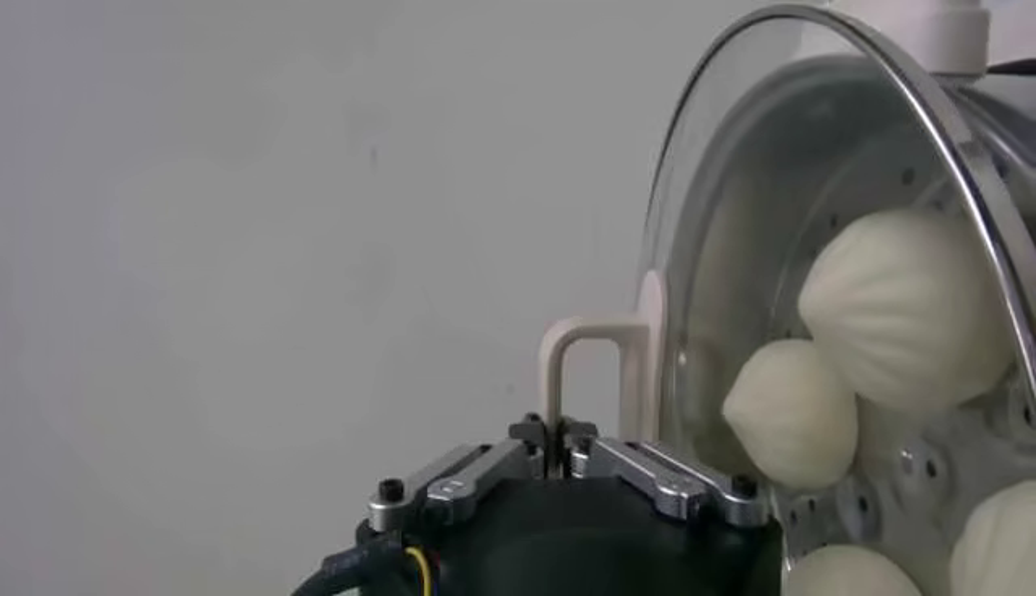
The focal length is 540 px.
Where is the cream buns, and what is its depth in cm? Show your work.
Location: (907, 306)
Opposite edges: (859, 219), (953, 407)
Size in the image = sqrt((953 - 859)^2 + (407 - 219)^2) = 210 px
Actual size: about 7.6 cm
Depth = focal length * actual size / size in the image = 540 * 7.6 / 210 = 19.5 cm
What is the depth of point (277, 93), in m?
0.51
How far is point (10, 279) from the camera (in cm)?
51.8
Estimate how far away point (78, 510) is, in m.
0.52
